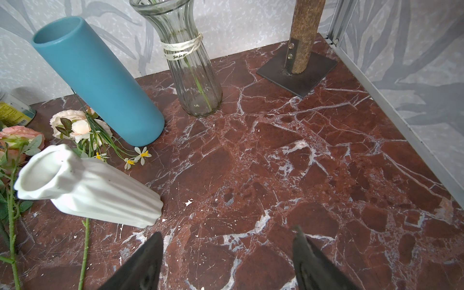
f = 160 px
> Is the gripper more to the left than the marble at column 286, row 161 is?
yes
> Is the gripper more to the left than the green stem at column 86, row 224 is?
no
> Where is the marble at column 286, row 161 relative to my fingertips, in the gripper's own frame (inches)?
4.4 right, then 2.9 down, then 8.0 forward
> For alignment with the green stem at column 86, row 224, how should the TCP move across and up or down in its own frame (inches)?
10.4 left, then 6.6 down
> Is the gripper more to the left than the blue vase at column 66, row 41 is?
no
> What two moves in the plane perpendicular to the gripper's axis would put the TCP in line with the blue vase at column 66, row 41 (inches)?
8.1 left, then 4.2 up
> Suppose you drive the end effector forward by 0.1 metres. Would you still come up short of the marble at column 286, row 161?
yes
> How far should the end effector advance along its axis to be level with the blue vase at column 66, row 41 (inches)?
6.9
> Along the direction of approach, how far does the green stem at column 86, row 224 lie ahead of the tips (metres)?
0.146
